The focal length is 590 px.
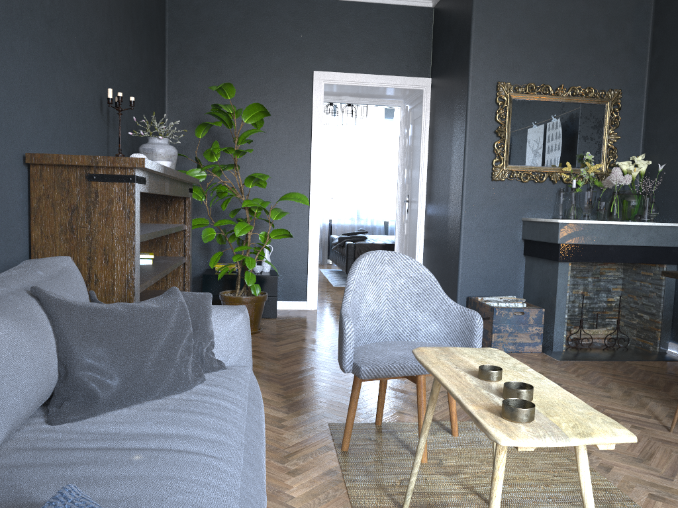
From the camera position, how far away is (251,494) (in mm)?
1335

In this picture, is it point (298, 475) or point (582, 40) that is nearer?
point (298, 475)

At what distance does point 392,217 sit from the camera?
34.1 ft

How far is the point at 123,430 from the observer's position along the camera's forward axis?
1.49 meters

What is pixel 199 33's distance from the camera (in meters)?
5.40

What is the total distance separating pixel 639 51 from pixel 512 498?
4.11 meters

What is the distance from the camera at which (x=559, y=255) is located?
420 centimetres

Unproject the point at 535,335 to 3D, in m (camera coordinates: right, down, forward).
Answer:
(1.42, 0.52, 4.24)

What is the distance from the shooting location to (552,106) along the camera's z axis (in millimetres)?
4674

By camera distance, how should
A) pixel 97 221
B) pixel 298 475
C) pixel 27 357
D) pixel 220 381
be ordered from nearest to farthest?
pixel 27 357 → pixel 220 381 → pixel 298 475 → pixel 97 221

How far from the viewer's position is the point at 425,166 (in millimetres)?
5732

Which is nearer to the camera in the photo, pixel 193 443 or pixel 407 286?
pixel 193 443

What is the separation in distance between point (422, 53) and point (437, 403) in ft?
12.5

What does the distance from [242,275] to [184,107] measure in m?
1.69

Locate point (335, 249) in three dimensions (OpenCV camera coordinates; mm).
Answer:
(-51, -202, 8263)

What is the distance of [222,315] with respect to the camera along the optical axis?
2225 mm

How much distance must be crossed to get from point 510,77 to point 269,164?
2289 mm

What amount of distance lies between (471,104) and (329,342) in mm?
2166

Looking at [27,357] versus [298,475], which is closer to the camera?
[27,357]

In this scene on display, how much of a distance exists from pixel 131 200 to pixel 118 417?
1.10m

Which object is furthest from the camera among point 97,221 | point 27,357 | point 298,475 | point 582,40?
point 582,40

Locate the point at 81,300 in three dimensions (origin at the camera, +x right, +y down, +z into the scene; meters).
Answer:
(-0.82, 0.12, 1.87)

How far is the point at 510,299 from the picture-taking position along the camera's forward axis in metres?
4.49
